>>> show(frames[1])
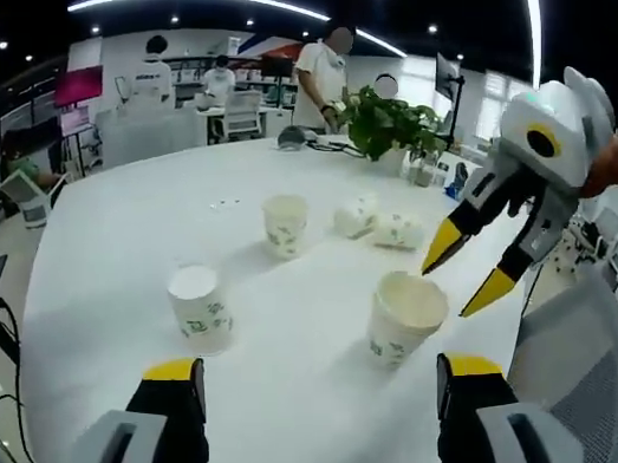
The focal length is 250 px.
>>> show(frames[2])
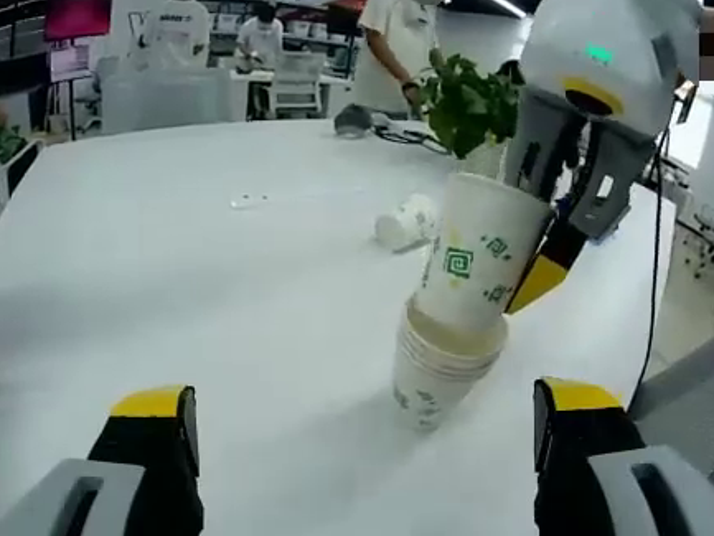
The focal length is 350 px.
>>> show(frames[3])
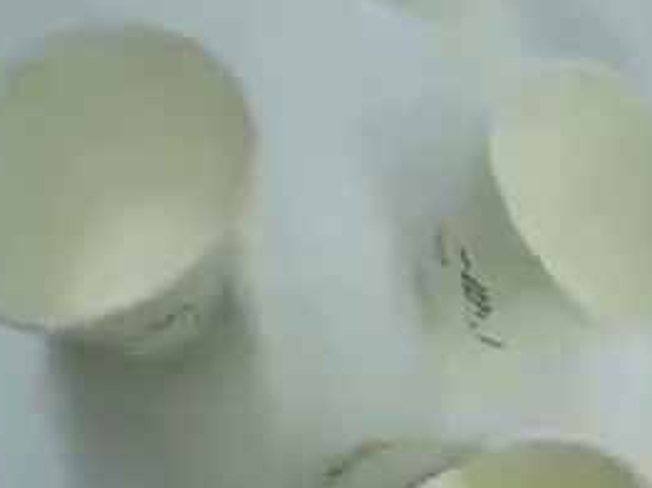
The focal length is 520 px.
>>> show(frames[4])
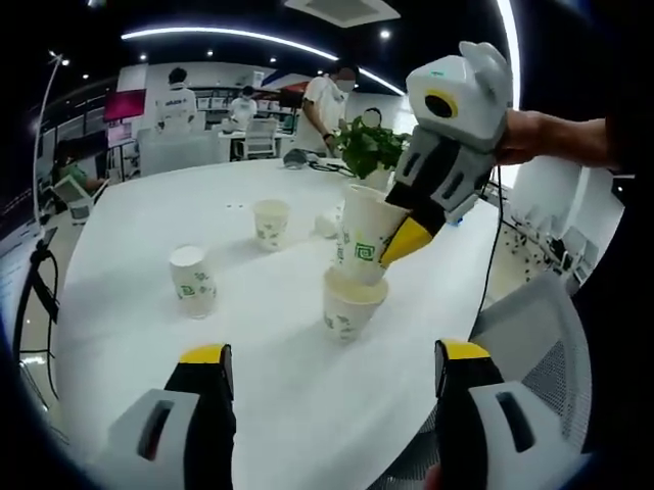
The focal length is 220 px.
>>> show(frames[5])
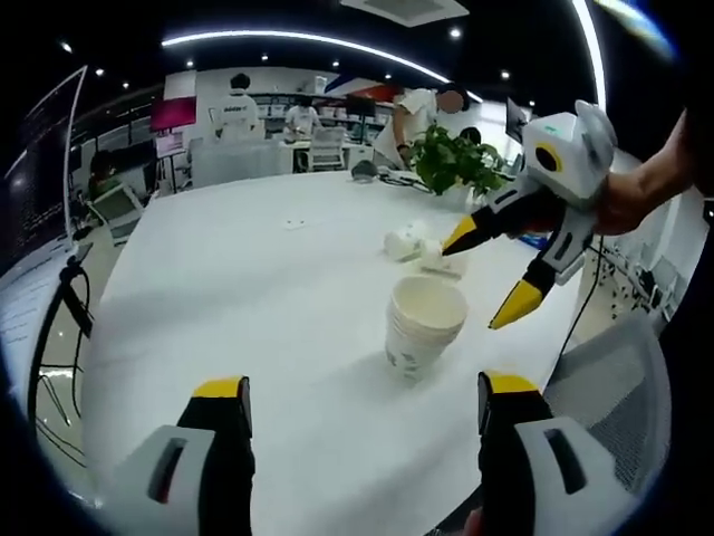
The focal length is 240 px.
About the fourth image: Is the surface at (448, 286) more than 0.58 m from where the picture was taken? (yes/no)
No
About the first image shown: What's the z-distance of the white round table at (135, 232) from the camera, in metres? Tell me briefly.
Estimated at 0.419 m.
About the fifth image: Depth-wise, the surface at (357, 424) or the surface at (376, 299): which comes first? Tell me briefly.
The surface at (357, 424) is closer.
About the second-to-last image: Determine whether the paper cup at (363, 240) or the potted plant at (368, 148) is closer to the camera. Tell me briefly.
The paper cup is closer to the camera.
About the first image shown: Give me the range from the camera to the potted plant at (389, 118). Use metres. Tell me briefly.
The camera is 0.716 m from the potted plant at (389, 118).
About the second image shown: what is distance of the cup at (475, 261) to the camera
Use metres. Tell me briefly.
It's about 0.183 m away.
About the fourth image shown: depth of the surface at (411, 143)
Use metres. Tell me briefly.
That's 0.178 m.
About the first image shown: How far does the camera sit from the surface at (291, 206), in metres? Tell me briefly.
I'd estimate 0.383 m.
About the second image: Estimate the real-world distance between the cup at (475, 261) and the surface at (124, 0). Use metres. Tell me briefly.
roughly 5.172 m
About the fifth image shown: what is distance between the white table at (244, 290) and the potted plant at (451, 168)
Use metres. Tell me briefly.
Around 0.726 m.
